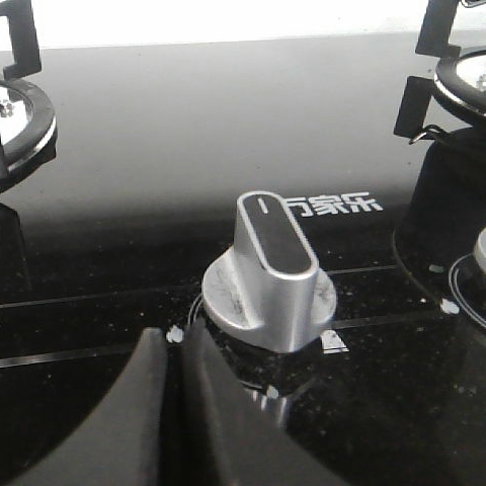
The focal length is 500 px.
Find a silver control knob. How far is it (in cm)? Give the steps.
Location: (269, 296)
Edges: (247, 343), (299, 227)
Span in the image = √((299 − 247)² + (343 − 227)²) = 127 px
Actual span ≈ 3.7 cm
Depth = focal length × actual span ÷ span in the image = 500 × 3.7 ÷ 127 = 14.6 cm
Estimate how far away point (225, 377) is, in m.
0.084
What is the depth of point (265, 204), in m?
0.158
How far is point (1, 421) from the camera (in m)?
0.140
